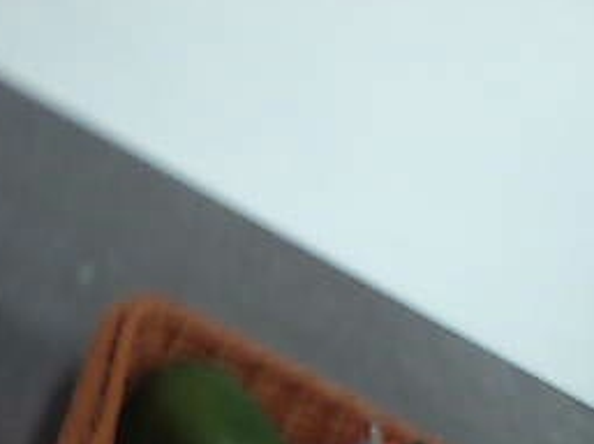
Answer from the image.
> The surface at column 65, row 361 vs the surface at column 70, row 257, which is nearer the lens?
the surface at column 65, row 361
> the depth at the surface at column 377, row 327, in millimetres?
740mm
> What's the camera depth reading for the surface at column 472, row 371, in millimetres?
769mm
